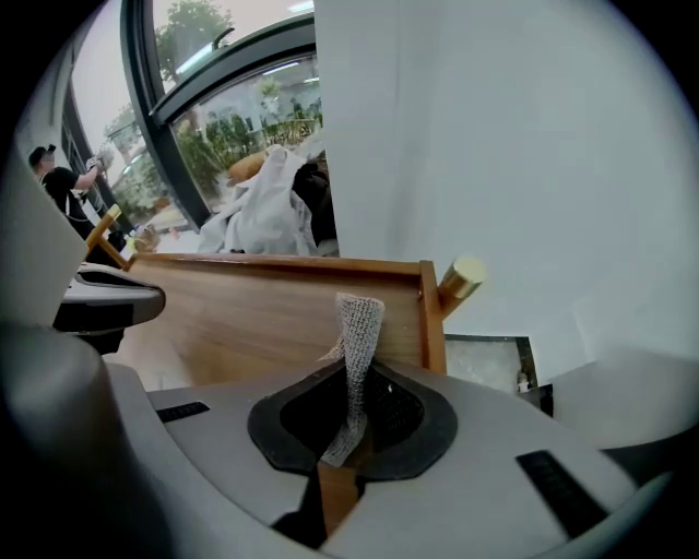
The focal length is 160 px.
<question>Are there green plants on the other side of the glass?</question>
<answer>Yes, there are.</answer>
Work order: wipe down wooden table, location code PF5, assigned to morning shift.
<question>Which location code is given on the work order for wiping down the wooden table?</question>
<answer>The location code is PF5.</answer>
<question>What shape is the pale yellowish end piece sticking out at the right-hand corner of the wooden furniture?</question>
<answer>Roughly cylindrical</answer>
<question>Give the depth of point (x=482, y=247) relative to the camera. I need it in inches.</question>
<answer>11.9</answer>
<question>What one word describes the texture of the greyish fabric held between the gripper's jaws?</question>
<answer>Knitted</answer>
